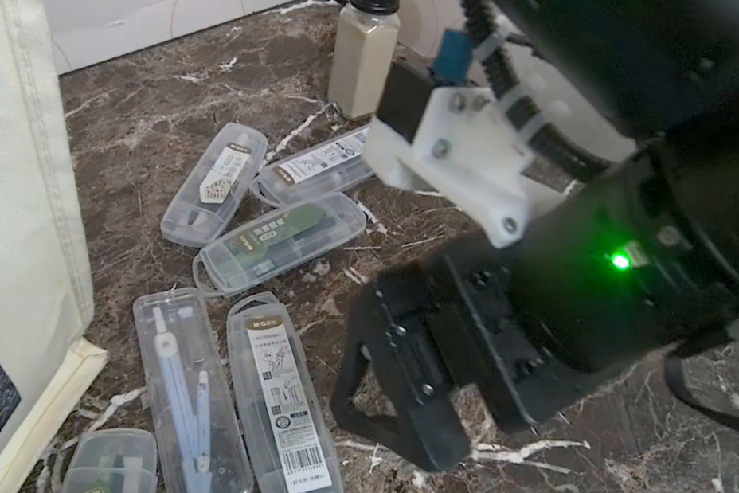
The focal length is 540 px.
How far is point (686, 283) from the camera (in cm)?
14.4
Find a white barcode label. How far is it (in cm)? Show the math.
Position in the image: (295, 436)
Edge pixels: (267, 316), (311, 490)
Apparent size = sqrt((311 - 267)^2 + (490 - 316)^2) = 179 px
Physical size ≈ 10.6 cm
Depth = focal length * physical size / apparent size = 540 * 10.6 / 179 = 32.0 cm
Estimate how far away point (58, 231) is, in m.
0.239
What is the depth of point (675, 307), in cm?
14.8
